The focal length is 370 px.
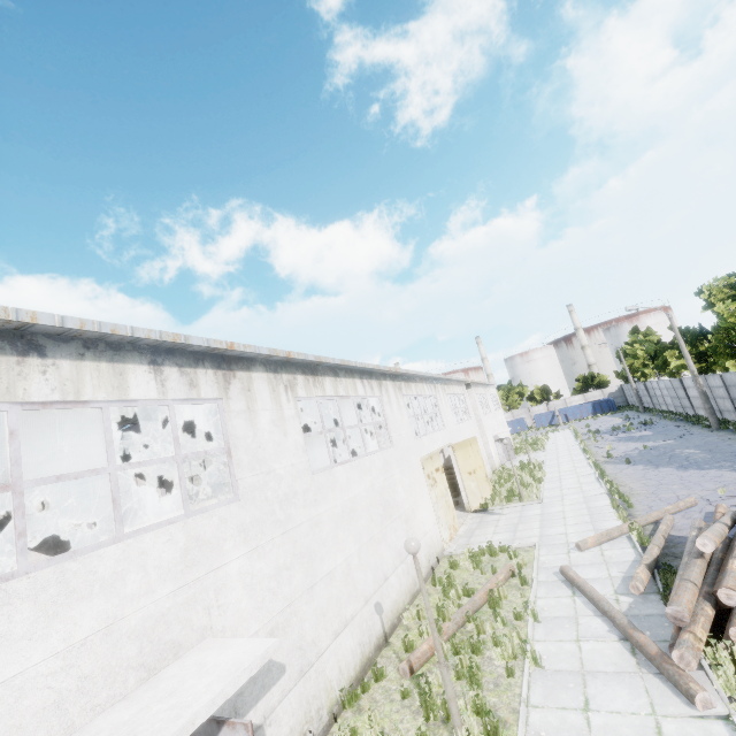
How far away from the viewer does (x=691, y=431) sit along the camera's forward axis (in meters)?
27.4

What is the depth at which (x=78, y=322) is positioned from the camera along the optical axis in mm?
5262

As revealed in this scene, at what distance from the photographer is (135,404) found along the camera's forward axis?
20.0 ft

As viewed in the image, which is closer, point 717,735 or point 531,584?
point 717,735

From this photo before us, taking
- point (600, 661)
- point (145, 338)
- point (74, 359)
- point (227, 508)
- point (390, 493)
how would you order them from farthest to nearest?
1. point (390, 493)
2. point (600, 661)
3. point (227, 508)
4. point (145, 338)
5. point (74, 359)

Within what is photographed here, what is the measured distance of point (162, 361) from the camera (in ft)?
22.0

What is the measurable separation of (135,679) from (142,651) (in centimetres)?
29

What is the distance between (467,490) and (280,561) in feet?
51.1

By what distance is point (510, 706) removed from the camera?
6.92m

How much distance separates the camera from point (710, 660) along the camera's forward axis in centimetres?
638

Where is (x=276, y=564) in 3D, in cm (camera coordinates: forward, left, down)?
(757, 188, 404)

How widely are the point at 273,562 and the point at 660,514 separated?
1401 cm

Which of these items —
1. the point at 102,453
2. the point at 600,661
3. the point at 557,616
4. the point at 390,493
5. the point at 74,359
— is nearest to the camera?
the point at 74,359

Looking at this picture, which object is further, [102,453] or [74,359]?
[102,453]

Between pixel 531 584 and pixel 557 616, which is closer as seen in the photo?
pixel 557 616

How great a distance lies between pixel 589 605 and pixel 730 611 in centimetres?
280

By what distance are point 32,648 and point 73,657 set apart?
1.58ft

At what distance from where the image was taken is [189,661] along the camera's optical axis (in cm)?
525

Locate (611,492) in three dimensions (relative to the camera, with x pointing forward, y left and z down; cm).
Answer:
(1739, -1149, 590)

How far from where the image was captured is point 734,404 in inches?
1004

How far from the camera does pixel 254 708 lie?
245 inches

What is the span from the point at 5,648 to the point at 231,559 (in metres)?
3.12

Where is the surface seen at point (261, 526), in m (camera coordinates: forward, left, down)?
(7.54, 2.18, 3.24)
